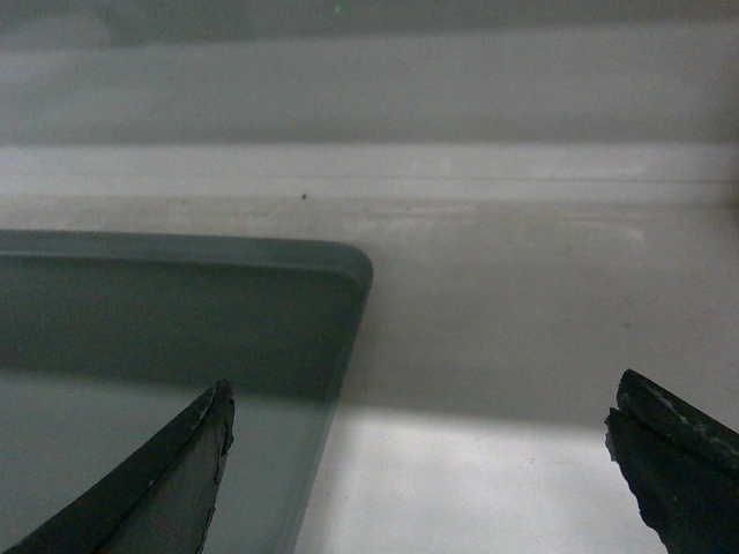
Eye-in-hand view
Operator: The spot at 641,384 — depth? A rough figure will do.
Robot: roughly 9 centimeters
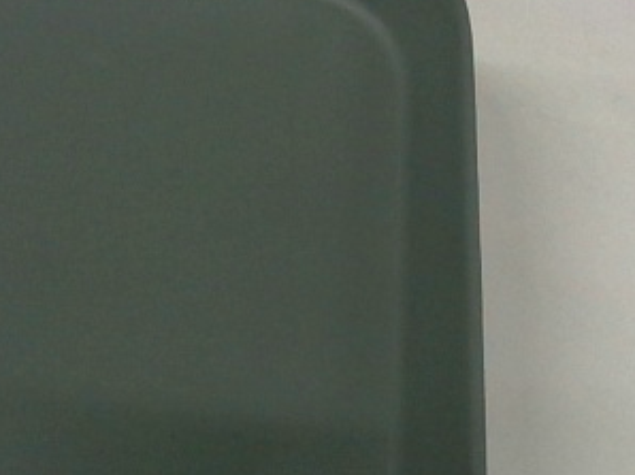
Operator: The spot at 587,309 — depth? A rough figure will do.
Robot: roughly 15 centimeters
